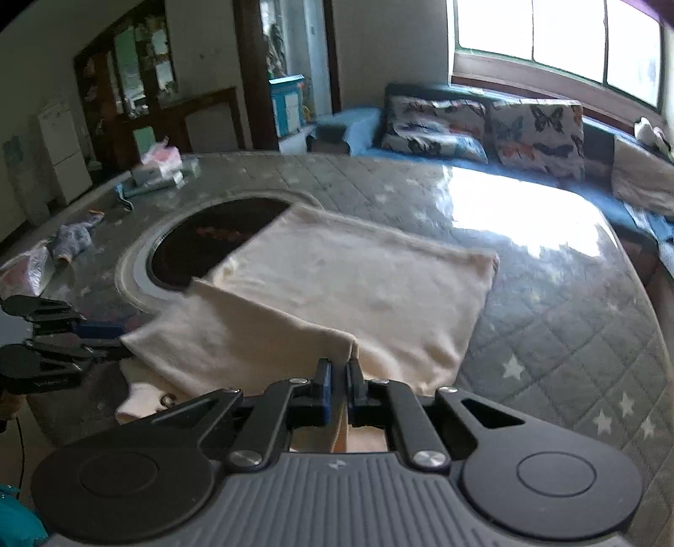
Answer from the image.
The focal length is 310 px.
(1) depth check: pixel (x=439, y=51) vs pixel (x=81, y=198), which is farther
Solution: Pixel (x=81, y=198) is further away.
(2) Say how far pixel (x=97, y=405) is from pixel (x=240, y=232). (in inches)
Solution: Roughly 11.8 inches in a straight line.
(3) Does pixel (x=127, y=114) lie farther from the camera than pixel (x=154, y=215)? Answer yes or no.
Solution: Yes.
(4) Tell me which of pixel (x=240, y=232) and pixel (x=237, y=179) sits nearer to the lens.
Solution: Pixel (x=240, y=232) is in front.
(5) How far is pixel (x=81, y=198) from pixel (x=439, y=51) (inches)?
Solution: Approximately 168.4 inches.
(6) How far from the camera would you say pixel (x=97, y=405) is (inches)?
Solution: I'd say 8.5 inches.
